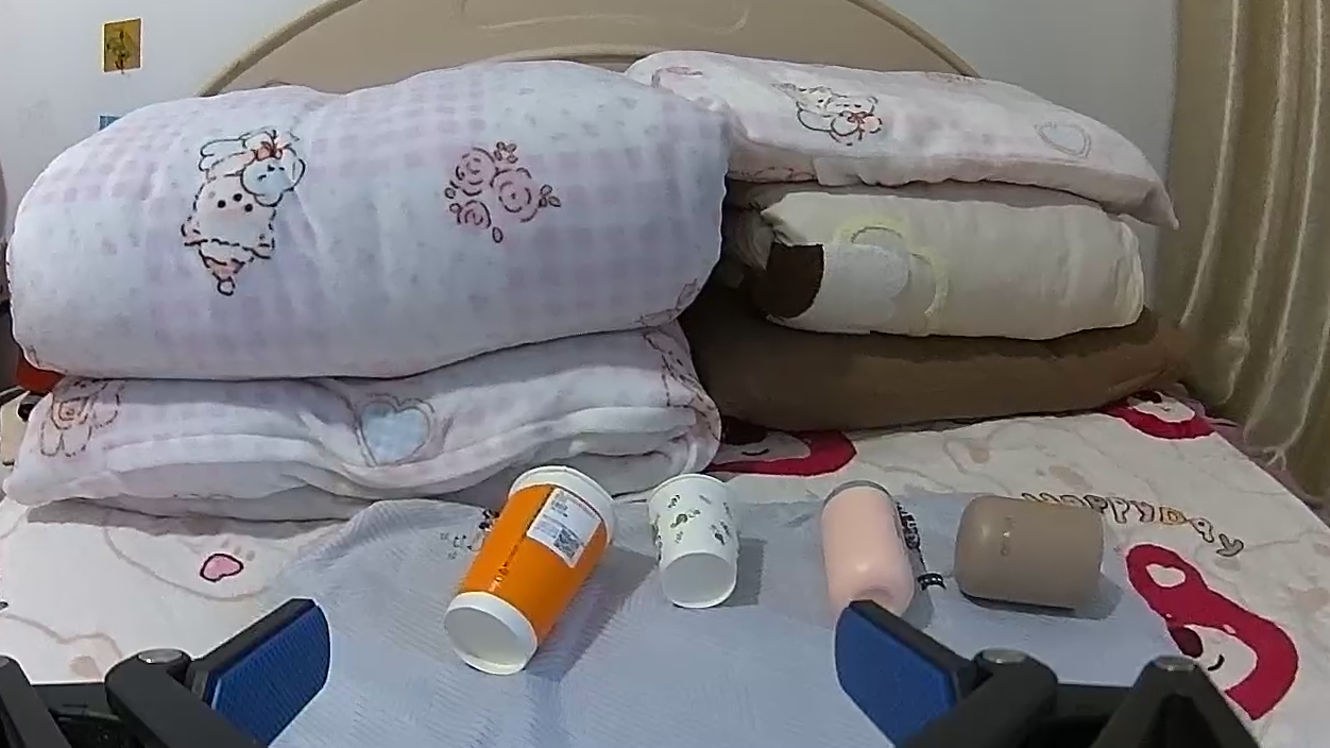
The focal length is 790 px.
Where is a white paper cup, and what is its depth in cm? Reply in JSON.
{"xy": [691, 511], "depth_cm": 55.8}
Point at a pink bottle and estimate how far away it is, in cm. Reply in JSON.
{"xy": [868, 564], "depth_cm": 50.0}
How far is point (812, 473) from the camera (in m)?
0.750
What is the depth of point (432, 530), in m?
0.644
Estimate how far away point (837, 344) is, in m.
0.787
